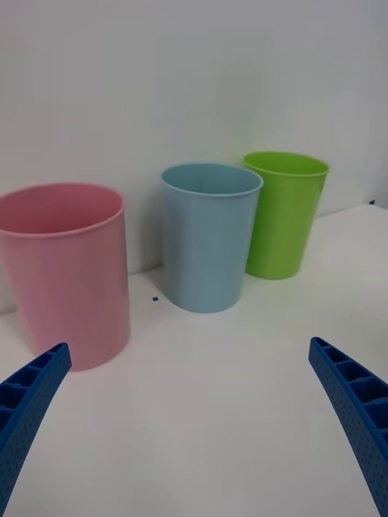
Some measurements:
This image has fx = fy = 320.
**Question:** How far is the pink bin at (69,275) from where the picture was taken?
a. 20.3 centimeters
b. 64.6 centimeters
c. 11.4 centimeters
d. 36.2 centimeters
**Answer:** d.

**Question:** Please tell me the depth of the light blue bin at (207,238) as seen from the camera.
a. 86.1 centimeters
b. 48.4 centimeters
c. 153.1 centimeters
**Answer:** b.

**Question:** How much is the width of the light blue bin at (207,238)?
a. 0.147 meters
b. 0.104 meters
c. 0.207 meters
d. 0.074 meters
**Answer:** a.

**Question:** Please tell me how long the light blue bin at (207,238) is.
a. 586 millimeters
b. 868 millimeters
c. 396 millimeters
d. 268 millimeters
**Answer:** d.

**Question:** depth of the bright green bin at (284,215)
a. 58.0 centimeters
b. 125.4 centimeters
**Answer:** a.

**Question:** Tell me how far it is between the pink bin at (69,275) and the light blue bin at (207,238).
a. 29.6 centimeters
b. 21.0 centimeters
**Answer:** b.

